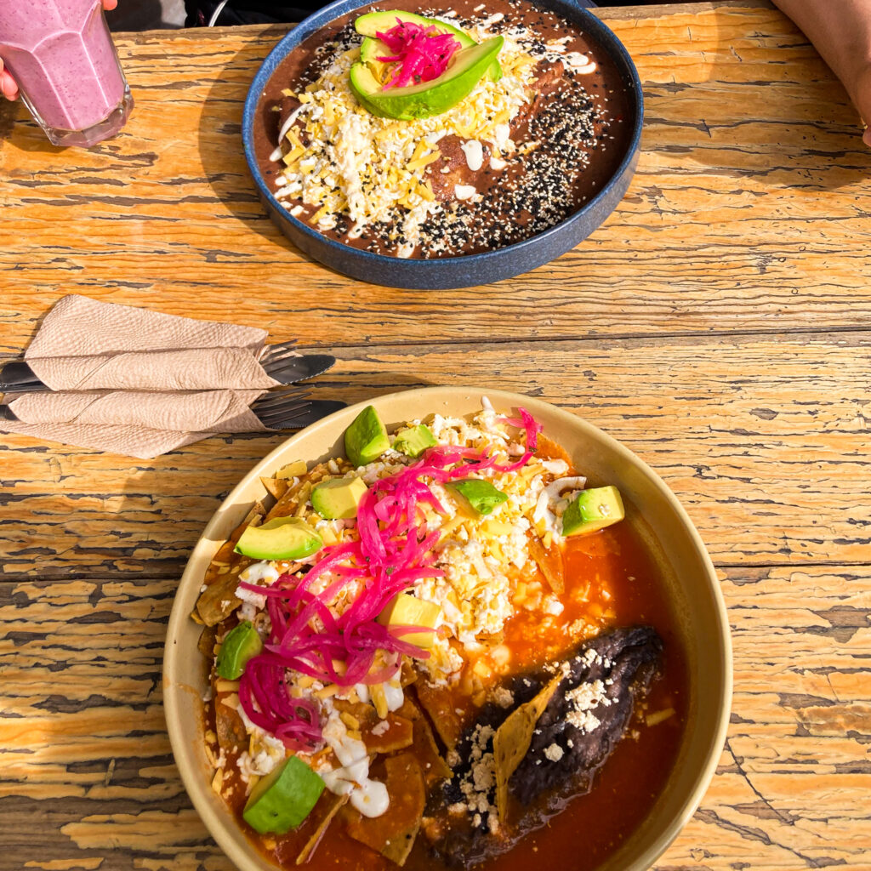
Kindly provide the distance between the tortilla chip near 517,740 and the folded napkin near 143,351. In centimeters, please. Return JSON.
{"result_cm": 30.0}
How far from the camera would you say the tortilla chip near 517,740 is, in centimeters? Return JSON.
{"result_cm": 55.1}
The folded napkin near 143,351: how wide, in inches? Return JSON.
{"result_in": 1.7}
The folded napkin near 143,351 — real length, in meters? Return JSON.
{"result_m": 0.124}
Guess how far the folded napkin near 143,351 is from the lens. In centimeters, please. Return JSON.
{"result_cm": 69.0}
